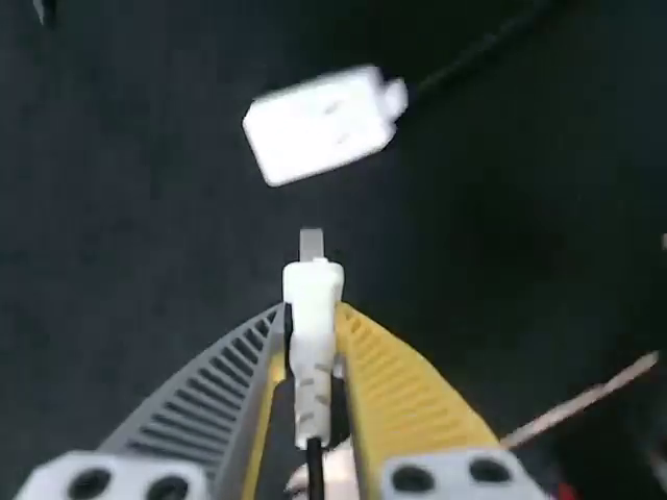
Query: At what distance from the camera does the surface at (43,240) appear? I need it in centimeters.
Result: 22 centimeters
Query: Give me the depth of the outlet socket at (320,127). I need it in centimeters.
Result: 18 centimeters
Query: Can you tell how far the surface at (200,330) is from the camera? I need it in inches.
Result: 9 inches
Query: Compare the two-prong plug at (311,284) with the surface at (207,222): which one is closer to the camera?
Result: the two-prong plug at (311,284)
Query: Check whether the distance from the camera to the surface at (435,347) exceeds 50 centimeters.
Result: no
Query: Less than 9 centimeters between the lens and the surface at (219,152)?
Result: no
